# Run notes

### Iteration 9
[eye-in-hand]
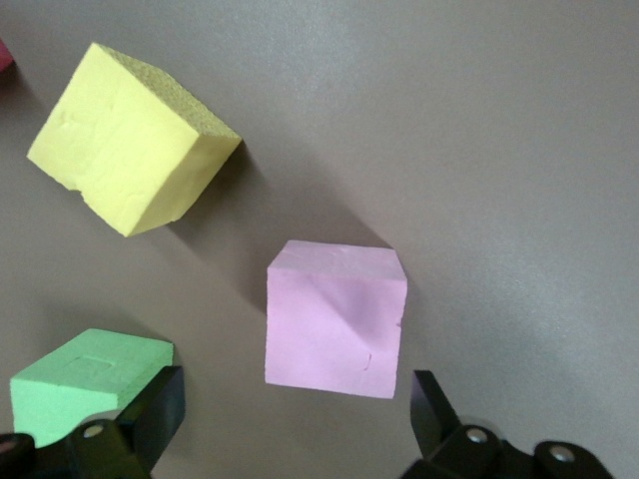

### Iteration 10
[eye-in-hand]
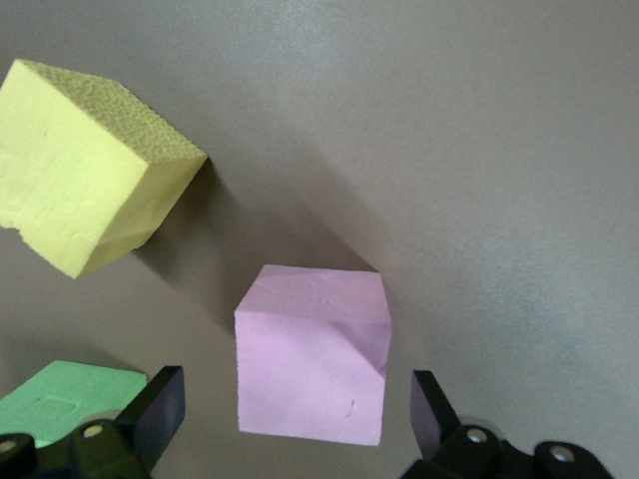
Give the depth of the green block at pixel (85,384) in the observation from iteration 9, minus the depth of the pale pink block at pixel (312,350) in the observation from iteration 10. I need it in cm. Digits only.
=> 4.8
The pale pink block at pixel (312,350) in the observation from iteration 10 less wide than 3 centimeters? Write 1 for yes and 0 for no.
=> 0
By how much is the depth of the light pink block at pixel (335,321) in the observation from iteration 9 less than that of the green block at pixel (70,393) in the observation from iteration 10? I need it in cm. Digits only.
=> 3.7
